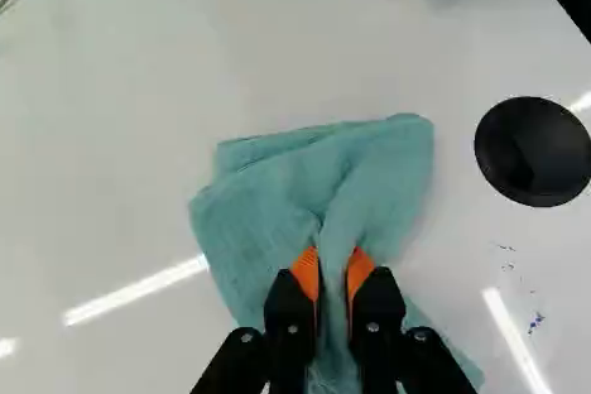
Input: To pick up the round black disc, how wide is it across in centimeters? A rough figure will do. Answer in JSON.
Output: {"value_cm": 9}
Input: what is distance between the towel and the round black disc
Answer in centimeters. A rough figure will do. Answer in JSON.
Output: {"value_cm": 13}
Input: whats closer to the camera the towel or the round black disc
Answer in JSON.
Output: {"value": "towel"}
